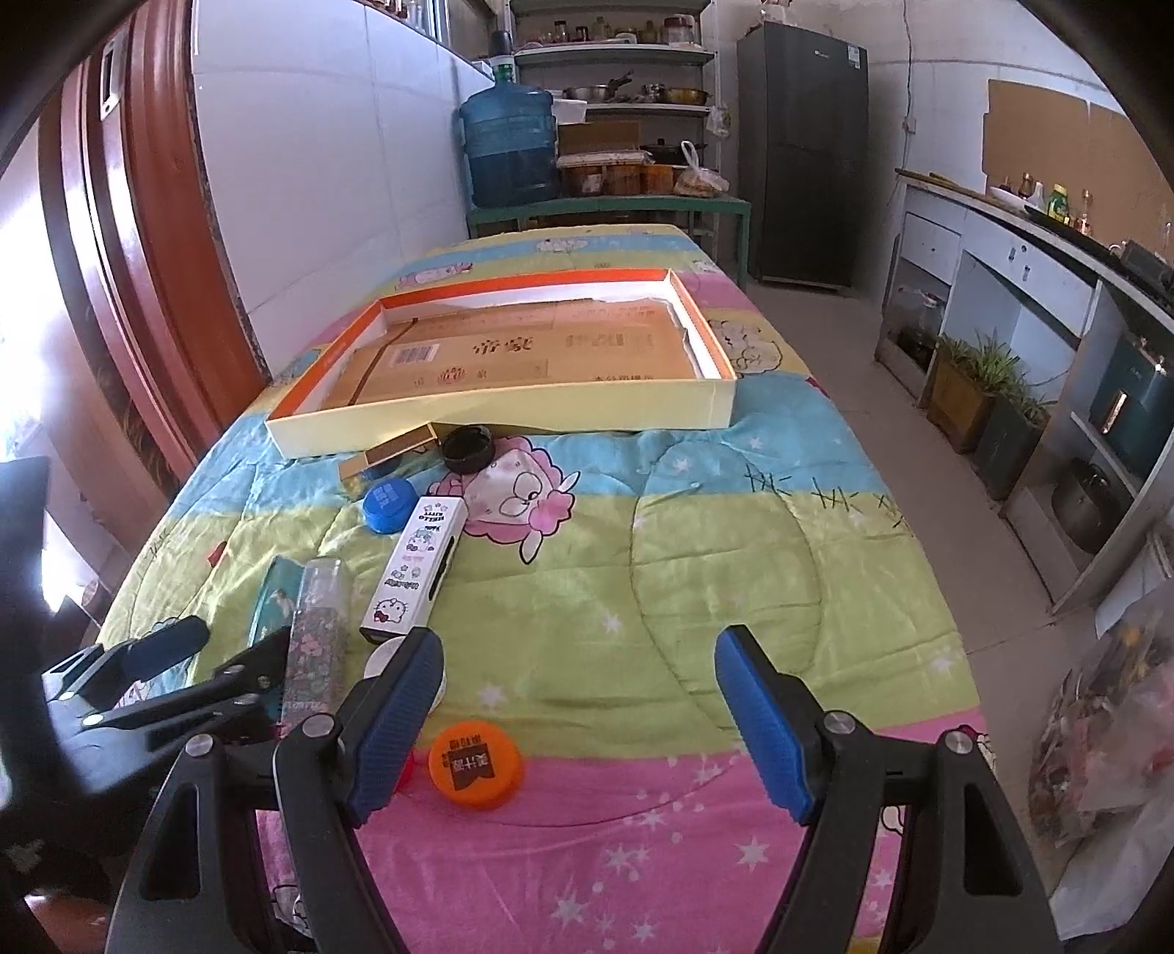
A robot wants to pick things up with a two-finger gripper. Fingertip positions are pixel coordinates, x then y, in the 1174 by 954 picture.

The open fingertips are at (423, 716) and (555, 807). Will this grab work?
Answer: Yes

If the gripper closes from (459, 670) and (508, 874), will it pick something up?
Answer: Yes

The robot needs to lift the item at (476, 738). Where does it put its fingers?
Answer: [[432, 823], [524, 712]]

